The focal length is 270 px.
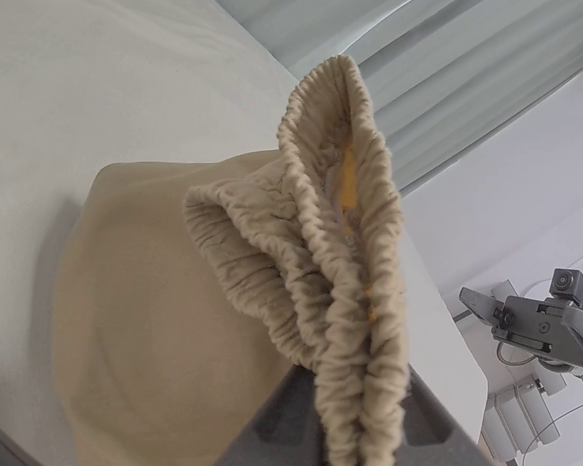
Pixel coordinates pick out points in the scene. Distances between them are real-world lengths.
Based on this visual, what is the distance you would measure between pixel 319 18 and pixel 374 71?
0.398 metres

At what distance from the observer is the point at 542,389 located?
1.386 metres

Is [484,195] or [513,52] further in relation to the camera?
[484,195]

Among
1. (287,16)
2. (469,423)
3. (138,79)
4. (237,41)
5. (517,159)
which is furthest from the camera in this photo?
(517,159)

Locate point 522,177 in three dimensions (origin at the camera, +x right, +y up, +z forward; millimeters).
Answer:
(1703, 384, 1537)

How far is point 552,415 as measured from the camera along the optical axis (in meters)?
1.294

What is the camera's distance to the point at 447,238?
1.867 m

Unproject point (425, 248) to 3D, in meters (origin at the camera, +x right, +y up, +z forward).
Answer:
(1.031, -0.136, 1.955)

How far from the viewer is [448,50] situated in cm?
105.6

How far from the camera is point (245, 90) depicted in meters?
0.543

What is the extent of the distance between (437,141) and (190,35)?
174.1 centimetres

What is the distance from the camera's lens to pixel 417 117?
58.31 inches

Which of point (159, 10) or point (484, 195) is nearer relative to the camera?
point (159, 10)

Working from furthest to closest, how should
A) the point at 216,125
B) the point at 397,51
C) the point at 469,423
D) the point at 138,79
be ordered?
the point at 397,51
the point at 469,423
the point at 216,125
the point at 138,79

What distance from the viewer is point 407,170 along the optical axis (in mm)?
1867

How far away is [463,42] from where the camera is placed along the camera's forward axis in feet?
3.323

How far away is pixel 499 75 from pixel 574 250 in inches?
67.57

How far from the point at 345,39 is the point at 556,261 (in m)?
2.470

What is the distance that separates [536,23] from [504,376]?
276.6 cm

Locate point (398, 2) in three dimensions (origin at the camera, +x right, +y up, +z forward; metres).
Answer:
(0.419, 0.989, 0.860)

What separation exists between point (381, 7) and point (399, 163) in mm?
1090

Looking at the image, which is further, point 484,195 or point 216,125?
point 484,195

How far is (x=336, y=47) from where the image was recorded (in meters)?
1.032
